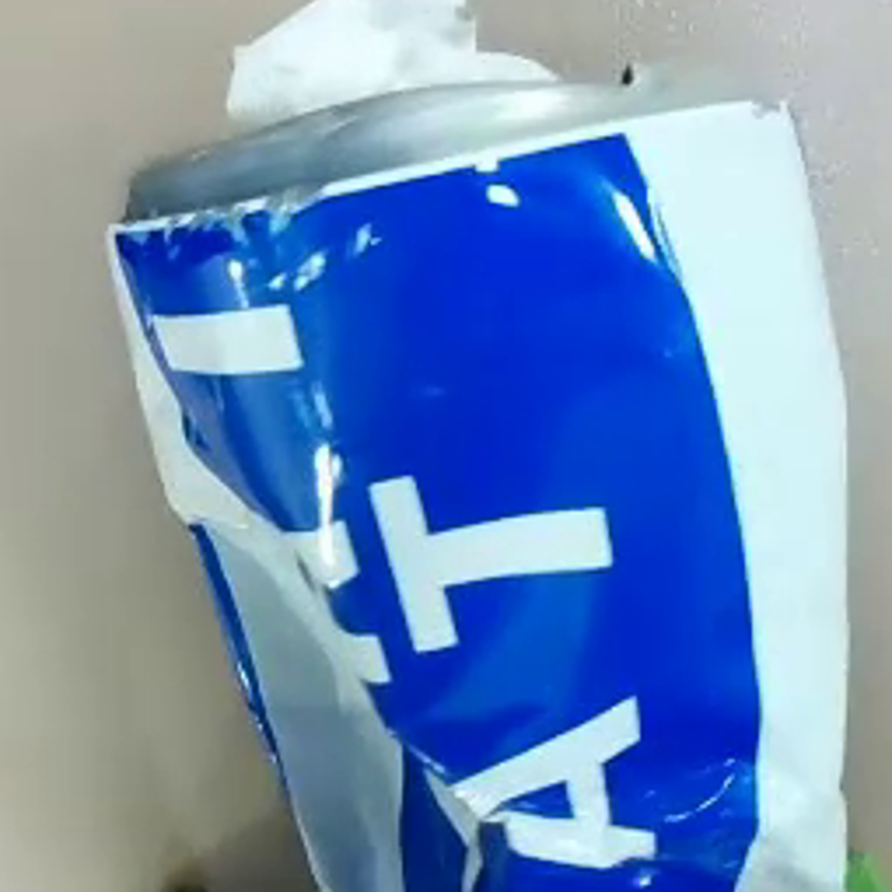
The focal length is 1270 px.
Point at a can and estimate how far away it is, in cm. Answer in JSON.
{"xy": [487, 372], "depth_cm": 8.4}
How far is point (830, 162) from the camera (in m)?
0.117
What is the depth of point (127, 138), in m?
0.120
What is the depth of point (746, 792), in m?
0.096
